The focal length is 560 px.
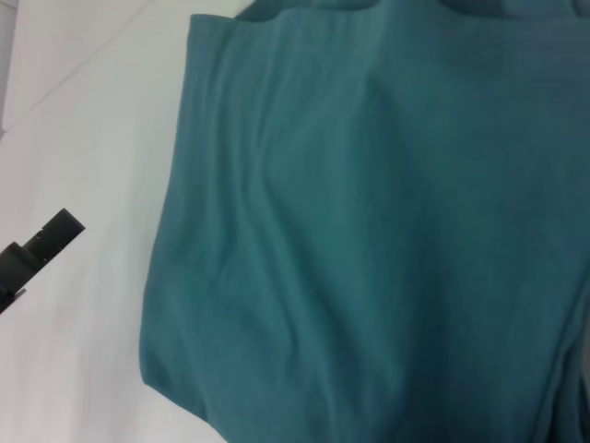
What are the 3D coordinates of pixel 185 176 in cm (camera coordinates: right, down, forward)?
(-6.5, -2.7, 31.6)

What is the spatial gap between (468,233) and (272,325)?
92 millimetres

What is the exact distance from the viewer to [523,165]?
173 mm

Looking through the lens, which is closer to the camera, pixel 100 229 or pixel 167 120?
pixel 167 120

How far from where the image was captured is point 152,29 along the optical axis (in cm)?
47.9

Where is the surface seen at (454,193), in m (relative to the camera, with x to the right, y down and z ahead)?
(0.050, -0.010, 0.184)

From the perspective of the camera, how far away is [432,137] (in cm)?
18.7

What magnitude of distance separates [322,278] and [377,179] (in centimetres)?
4.4

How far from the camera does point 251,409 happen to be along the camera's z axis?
235 mm

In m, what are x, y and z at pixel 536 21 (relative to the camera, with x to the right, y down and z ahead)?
(0.076, -0.065, 0.181)

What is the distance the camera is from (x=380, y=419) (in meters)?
0.190

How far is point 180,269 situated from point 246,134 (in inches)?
3.09

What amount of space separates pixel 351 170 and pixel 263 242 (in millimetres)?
61

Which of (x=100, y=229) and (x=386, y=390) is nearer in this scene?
(x=386, y=390)

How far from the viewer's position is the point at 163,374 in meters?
0.297

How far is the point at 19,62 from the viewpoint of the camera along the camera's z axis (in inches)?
31.04

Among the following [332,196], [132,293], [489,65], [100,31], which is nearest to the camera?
[489,65]

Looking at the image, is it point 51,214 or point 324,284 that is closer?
point 324,284

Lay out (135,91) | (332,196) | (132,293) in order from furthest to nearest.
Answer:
(135,91), (132,293), (332,196)

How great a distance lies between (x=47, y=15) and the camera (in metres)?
0.724

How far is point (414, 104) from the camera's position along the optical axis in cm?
19.0

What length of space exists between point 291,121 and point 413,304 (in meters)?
0.101

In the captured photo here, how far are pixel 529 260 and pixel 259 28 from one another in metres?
0.199
